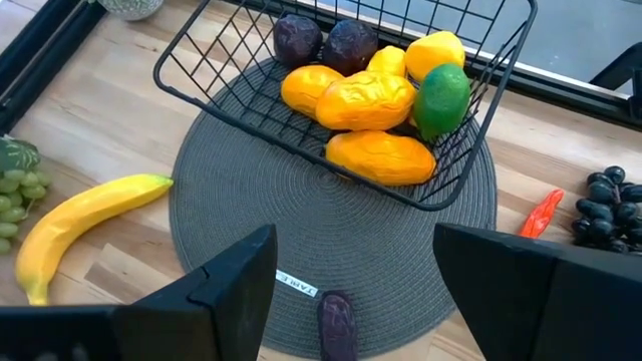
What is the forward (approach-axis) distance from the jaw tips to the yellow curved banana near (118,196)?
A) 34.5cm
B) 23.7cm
B

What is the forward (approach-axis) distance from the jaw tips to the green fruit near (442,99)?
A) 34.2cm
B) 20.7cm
B

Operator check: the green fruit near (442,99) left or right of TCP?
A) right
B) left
A

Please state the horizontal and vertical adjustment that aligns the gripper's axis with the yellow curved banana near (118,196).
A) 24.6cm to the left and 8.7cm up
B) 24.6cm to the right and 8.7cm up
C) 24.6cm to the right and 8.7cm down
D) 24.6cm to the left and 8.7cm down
D

